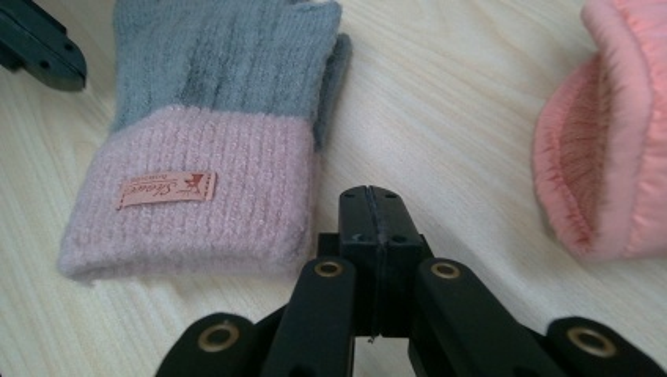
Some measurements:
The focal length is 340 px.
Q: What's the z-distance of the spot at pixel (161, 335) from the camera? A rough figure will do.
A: The camera sees the spot at pixel (161, 335) at a depth of 5 in.
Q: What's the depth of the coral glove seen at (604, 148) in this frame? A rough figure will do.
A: Measured from the camera, the coral glove seen at (604, 148) is 4 in away.
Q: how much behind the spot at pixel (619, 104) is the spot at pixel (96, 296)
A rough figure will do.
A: The spot at pixel (96, 296) is farther from the camera than the spot at pixel (619, 104) by 2 in.
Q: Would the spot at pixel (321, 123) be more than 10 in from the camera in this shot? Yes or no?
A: No
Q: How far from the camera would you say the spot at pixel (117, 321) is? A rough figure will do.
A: The depth at the spot at pixel (117, 321) is 5 in.
